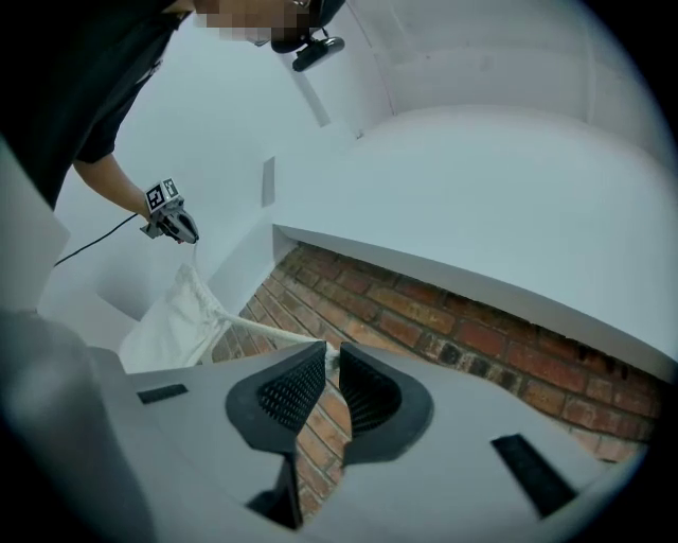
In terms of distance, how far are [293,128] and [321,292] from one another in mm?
894

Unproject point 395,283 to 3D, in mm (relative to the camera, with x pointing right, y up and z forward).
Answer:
(160, -48, 428)

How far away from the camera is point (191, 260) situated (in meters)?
0.551

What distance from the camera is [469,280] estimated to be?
226mm

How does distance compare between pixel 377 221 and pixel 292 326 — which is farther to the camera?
pixel 292 326

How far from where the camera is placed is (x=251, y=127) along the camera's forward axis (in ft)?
1.908

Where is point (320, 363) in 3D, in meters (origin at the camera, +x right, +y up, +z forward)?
(-0.011, -0.063, 0.094)

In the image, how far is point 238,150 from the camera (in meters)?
0.588

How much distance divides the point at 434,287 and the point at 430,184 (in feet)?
0.931

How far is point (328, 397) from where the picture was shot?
31.9 cm

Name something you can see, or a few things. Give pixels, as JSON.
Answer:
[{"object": "bag", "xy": [175, 317]}]

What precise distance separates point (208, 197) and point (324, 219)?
56.0cm

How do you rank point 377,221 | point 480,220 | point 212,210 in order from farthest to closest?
point 212,210
point 377,221
point 480,220

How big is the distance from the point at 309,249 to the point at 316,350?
630 mm

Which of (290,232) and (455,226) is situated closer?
(455,226)

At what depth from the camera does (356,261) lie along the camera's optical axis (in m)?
0.540

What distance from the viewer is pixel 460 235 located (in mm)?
258

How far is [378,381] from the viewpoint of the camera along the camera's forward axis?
0.222 ft
